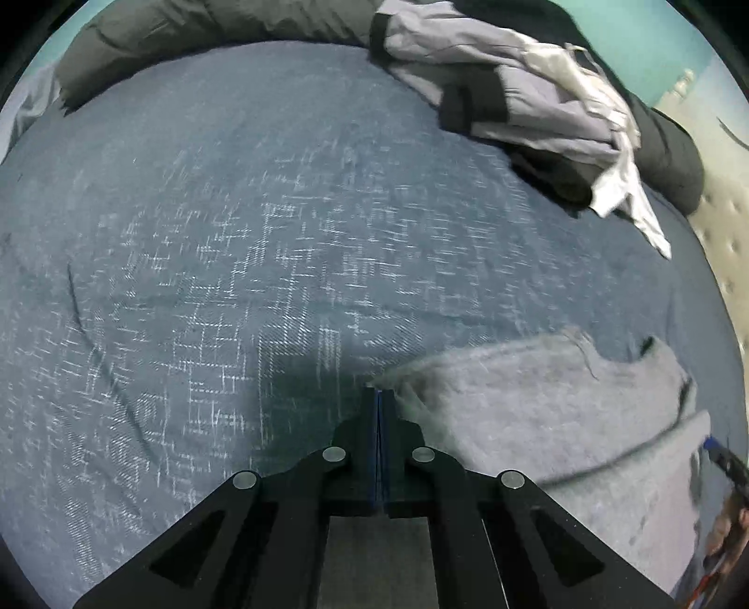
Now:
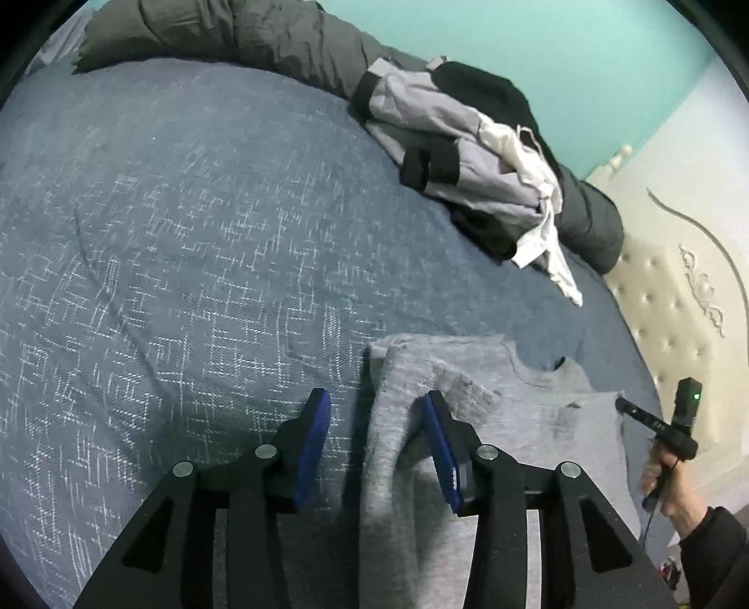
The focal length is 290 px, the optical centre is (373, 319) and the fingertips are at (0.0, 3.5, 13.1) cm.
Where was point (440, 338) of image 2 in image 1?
[483, 350]
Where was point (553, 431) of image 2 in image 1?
[635, 455]
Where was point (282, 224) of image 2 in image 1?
[268, 223]
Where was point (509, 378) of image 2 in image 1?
[583, 384]
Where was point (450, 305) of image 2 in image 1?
[508, 287]
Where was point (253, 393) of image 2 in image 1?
[233, 453]
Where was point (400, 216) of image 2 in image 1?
[438, 172]
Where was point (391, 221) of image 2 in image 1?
[424, 182]
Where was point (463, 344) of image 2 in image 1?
[517, 352]
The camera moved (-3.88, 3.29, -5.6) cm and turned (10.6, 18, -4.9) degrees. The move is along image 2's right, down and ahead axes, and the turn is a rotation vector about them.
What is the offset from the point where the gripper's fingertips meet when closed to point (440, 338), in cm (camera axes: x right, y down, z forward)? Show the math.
Match in image 1: (483, 350)
Lens distortion: small
With the camera's turn undone = (483, 350) rotated by (-10.6, -18, 4.9) degrees = (384, 408)
Disparity in y = 408 − 338 = 70 px
Pixels from centre = 408 − 319 = 89 px
Depth = (focal length × move down − pixels from centre × move ahead) / disparity = (290 × 3.29 − 89 × (-5.6)) / 70 = (954.1 − (-498.4)) / 70 = 1452.5 / 70 = 20.8 cm
Right of the camera = (x − centre x) × depth / focal length = (440 − 373) × 20.8 / 290 = 4.8 cm
Down from the camera = (y − centre y) × depth / focal length = (338 − 319) × 20.8 / 290 = 1.4 cm
From the fingertips = (right, down, depth) − fingertips = (4.8, 1.4, 20.8) − (0.0, 3.5, 13.1) = (4.8, -2.1, 7.7) cm
Would the fingertips close on that exact spot? no
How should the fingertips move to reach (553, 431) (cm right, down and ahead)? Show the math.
Match in image 1: (635, 455)
Lens distortion: too large to triangulate
Estimated depth ≈ 21.8 cm
Right of the camera ≈ 16.8 cm
Down from the camera ≈ 10.5 cm
From the fingertips = (right, down, depth) − fingertips = (16.8, 10.5, 21.8) − (0.0, 3.5, 13.1) = (16.8, 7.0, 8.7) cm
Would the fingertips close on that exact spot? no
